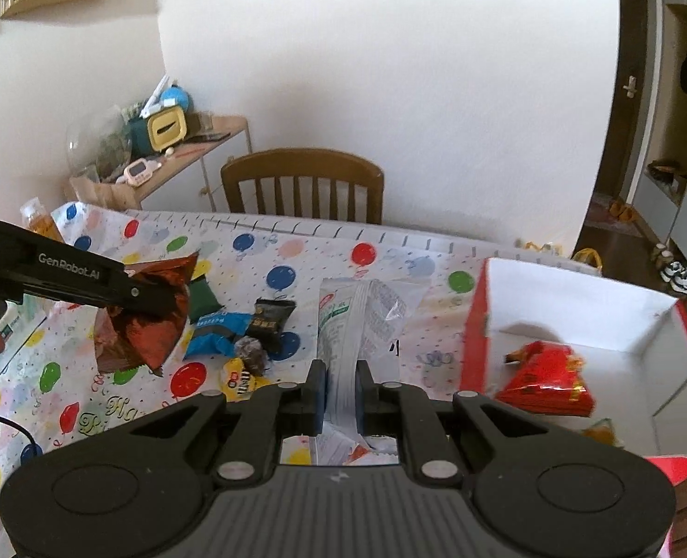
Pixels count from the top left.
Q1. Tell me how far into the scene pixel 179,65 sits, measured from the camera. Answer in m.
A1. 1.052 metres

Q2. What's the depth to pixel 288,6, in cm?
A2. 85.7 centimetres

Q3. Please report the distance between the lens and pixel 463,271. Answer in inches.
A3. 19.4 inches

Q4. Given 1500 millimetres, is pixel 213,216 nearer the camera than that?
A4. yes

